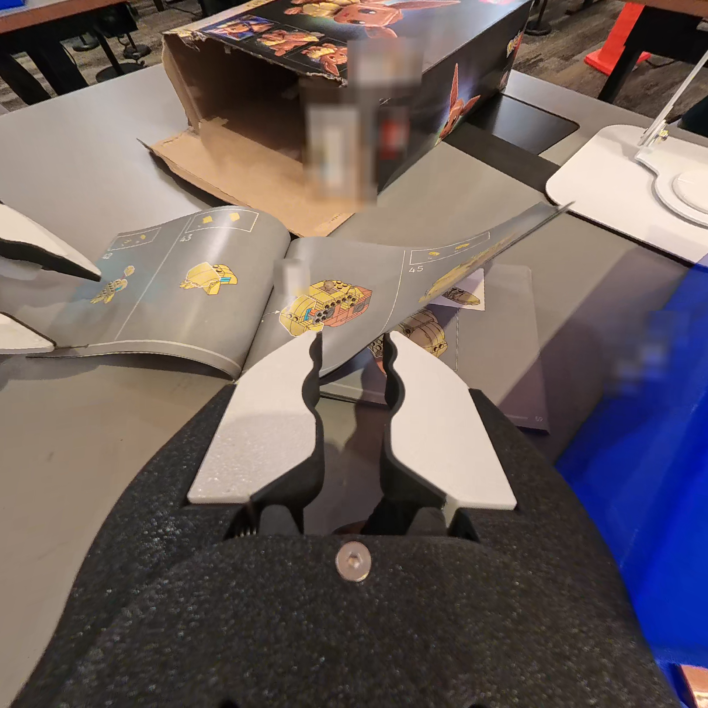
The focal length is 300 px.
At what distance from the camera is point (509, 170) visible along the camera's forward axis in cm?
29.0

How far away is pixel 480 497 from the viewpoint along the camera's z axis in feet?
0.211

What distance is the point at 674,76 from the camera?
202.3 cm

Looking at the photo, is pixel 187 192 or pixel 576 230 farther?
pixel 187 192

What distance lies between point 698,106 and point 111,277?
1.998 meters

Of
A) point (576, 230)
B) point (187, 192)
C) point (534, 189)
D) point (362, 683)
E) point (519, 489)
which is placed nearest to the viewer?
point (362, 683)

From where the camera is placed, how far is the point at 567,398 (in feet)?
0.590

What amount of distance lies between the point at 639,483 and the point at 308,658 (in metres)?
0.086

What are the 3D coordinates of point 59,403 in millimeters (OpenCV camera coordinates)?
(-190, 32, 192)

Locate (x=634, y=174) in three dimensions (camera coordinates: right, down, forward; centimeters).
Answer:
(25.7, -16.5, 27.3)

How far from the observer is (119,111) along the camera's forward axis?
384 millimetres

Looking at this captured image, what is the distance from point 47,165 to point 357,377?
0.433 m

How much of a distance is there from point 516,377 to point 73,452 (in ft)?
0.893

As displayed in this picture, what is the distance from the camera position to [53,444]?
0.589 feet

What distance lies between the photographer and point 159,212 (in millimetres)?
281

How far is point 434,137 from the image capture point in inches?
11.73

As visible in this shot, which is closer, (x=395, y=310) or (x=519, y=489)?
(x=519, y=489)

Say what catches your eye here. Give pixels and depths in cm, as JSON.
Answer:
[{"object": "open grey instruction booklet", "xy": [199, 306], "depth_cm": 17.9}, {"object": "torn-open cardboard box", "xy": [245, 126], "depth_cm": 34.7}, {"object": "grey tabletop", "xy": [76, 440], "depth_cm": 18.0}]
